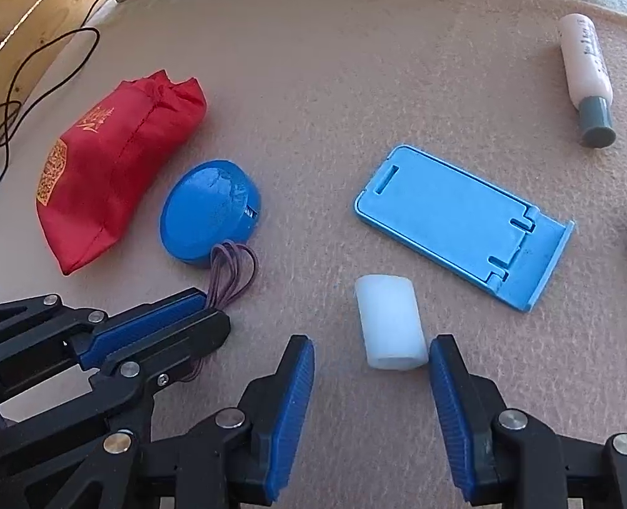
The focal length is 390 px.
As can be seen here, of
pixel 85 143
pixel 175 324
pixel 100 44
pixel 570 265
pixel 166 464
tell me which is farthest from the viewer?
pixel 100 44

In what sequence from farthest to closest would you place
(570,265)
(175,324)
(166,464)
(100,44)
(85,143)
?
(100,44) > (85,143) > (175,324) > (570,265) > (166,464)

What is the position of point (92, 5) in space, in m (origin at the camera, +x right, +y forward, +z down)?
(-0.353, 0.424, -0.366)

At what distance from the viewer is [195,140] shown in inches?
8.14

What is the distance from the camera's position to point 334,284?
0.146 meters

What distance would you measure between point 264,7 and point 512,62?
18.5 cm

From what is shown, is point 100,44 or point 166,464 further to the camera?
point 100,44

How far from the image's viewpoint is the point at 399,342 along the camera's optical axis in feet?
0.379

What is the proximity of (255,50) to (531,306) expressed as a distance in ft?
0.702

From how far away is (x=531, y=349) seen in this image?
11.0cm

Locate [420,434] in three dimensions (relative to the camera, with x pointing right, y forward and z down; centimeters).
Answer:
(3.4, 11.5, 6.1)

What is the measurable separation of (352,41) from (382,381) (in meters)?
0.176

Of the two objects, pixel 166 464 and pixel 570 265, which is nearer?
pixel 166 464

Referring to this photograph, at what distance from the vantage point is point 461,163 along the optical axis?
0.468ft

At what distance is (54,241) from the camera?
6.85 inches

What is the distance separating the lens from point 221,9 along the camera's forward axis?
0.267 metres

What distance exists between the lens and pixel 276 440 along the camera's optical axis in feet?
0.253

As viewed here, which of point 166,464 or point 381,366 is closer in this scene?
point 166,464

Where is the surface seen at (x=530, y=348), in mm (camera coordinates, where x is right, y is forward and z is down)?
(71, 111, 32)

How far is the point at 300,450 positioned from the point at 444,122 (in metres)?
0.144

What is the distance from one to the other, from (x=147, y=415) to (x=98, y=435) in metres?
0.018

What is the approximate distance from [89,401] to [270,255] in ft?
0.306

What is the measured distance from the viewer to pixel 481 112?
0.484ft
